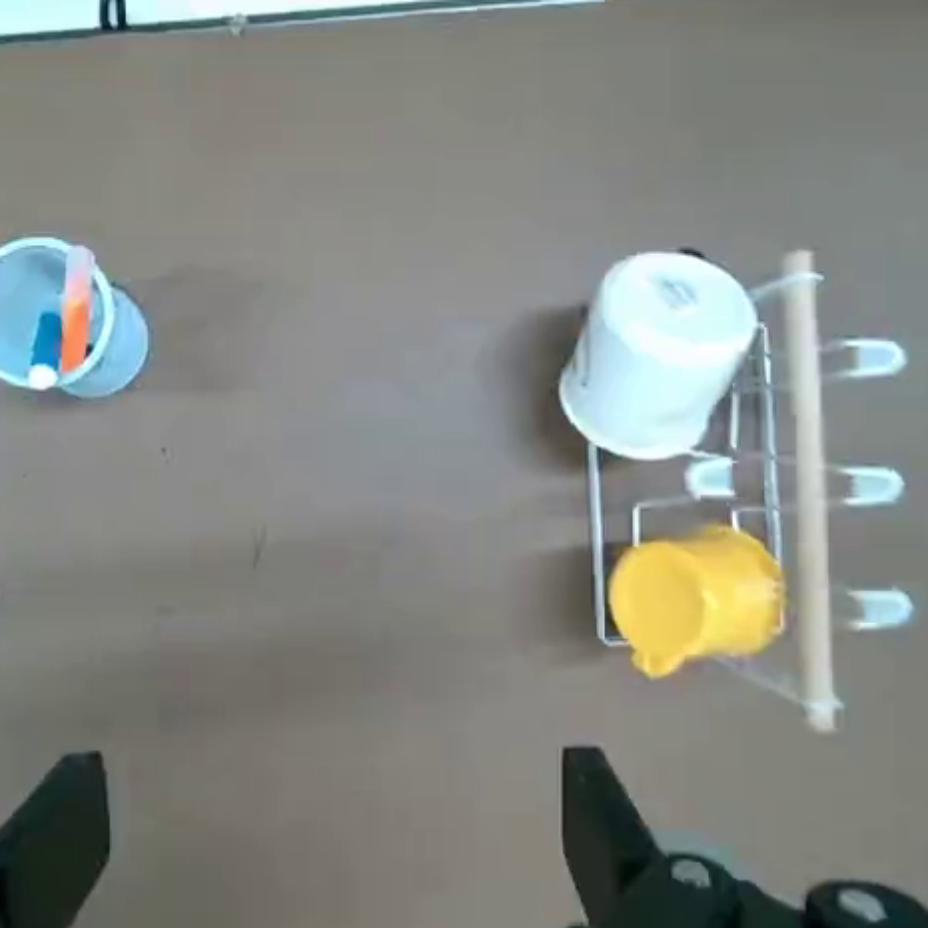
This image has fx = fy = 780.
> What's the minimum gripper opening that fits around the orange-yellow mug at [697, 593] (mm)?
66 mm
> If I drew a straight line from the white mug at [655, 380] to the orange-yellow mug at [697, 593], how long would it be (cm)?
11.7 cm
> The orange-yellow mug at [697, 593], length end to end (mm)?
98 mm
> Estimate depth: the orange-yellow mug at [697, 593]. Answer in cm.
41.0 cm
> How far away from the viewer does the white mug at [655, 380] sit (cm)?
41.8 cm
